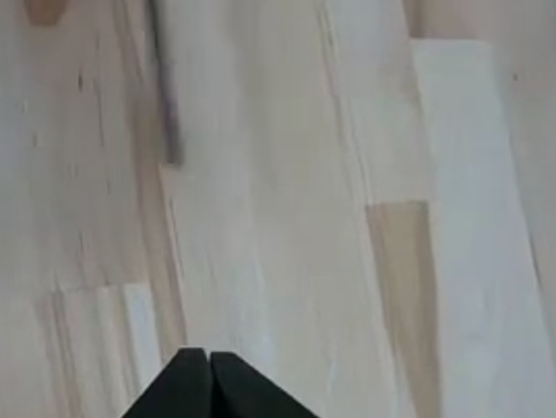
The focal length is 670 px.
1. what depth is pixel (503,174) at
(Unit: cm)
31.6cm
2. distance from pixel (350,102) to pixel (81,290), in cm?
13.5cm
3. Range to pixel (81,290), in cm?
21.5cm
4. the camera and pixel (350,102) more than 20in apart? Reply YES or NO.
NO
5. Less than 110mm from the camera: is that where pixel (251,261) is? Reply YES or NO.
NO
